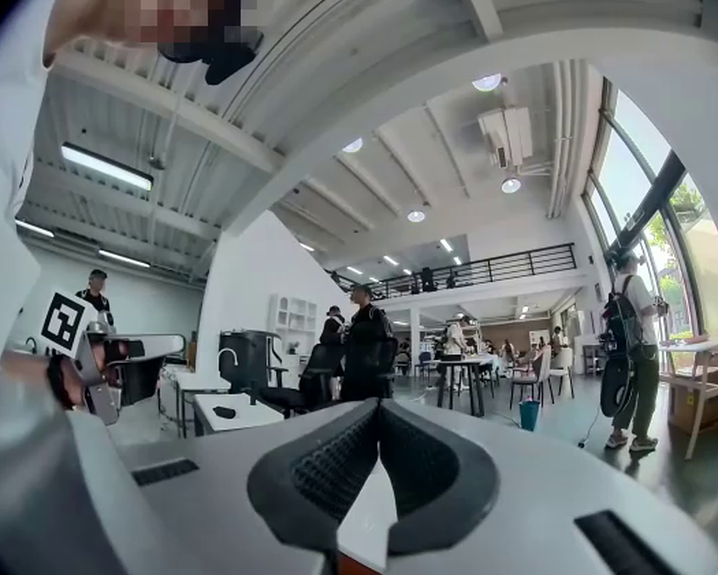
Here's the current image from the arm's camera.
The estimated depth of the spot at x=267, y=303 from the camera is 391.4 centimetres.
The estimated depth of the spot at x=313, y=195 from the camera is 690.8 centimetres.
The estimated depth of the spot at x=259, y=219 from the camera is 397.7 centimetres.
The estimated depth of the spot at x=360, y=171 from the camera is 614.3 centimetres.
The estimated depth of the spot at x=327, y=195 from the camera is 695.1 centimetres.
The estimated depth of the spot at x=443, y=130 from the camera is 443.1 centimetres.
